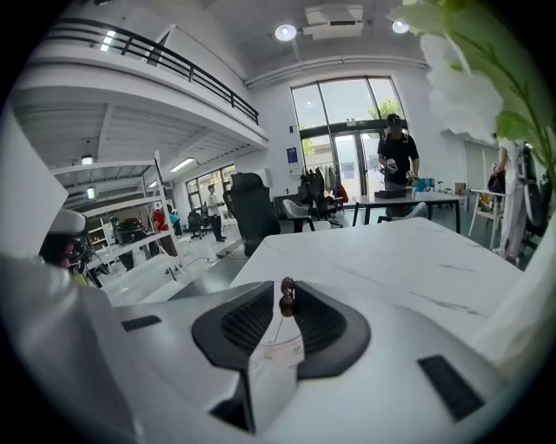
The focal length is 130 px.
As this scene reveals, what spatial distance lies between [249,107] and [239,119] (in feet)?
5.225

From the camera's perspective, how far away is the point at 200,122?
172.3cm

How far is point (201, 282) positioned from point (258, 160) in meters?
3.922

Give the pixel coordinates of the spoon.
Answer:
(287, 302)

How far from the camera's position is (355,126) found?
3149mm

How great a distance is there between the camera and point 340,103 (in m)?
3.091

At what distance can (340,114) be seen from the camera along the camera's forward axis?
3193 mm

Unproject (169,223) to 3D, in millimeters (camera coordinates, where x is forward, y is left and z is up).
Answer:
(1275, 1315, -41)

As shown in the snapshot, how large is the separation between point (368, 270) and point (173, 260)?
73.84 inches

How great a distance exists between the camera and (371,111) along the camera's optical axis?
285.5cm

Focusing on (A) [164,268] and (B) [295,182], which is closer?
(A) [164,268]

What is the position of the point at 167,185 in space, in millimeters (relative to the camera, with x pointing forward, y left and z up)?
(5233, 5706, 1741)

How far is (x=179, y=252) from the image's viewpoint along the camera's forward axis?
133.7 centimetres

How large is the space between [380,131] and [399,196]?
3616 mm

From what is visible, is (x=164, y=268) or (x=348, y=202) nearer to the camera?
(x=164, y=268)

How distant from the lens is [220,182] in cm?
506.1

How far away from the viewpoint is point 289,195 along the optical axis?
4107 mm

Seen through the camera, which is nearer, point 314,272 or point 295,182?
point 314,272
